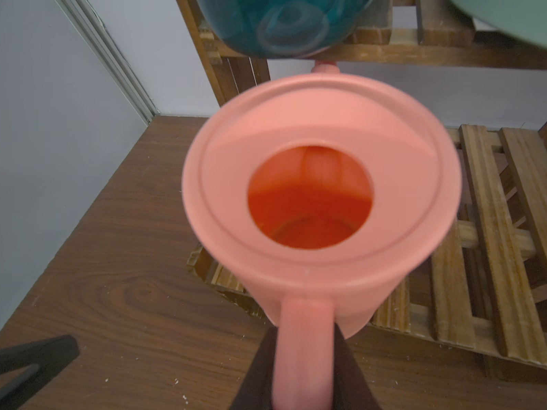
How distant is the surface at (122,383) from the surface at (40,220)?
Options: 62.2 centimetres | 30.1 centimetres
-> 30.1 centimetres
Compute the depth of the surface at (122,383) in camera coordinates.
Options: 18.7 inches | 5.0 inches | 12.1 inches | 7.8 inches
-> 12.1 inches
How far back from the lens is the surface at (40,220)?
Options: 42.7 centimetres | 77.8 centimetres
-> 42.7 centimetres
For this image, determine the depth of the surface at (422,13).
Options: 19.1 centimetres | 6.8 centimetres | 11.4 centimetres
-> 11.4 centimetres
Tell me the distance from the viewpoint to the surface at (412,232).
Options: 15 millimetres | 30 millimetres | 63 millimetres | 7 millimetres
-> 63 millimetres
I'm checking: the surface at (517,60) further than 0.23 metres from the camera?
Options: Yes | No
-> No
